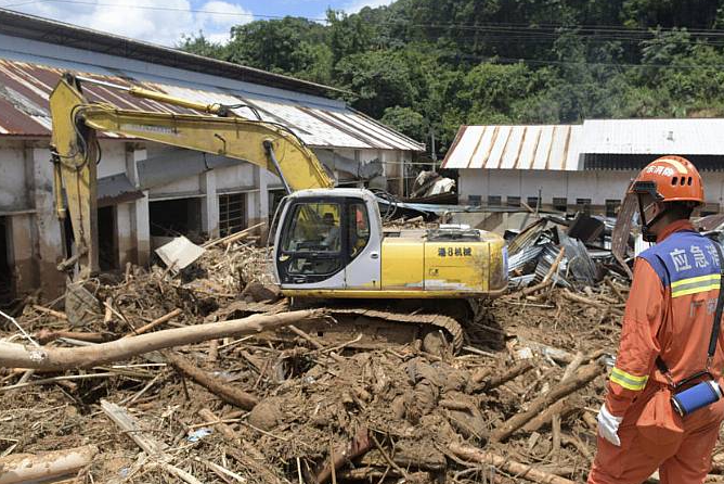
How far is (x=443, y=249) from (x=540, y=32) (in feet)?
136

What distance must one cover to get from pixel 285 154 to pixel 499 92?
34540 mm

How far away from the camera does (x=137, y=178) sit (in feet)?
38.6

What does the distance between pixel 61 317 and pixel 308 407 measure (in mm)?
5227

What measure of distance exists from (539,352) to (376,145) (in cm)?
1478

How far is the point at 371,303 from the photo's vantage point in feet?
25.3

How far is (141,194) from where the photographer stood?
11.6 metres

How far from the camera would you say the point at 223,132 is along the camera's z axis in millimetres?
8040

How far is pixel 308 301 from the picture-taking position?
776 cm

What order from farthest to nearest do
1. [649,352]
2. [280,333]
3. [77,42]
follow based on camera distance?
1. [77,42]
2. [280,333]
3. [649,352]

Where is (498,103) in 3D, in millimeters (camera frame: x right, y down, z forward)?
(9540, -9699, 39721)

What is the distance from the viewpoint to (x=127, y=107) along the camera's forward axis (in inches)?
467

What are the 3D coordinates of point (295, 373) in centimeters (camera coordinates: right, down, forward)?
(-79, 156, 680)

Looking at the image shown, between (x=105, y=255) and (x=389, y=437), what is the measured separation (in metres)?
9.31

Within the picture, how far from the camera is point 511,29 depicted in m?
44.4

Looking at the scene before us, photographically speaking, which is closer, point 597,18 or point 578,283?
point 578,283

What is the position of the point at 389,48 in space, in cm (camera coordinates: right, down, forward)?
(246, -1720, 5029)

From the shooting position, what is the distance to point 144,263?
12.2m

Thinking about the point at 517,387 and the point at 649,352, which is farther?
the point at 517,387

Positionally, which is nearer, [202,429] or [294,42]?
[202,429]

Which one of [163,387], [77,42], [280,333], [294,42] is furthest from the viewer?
[294,42]

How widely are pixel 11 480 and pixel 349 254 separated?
414cm

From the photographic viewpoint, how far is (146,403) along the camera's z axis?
6.06m
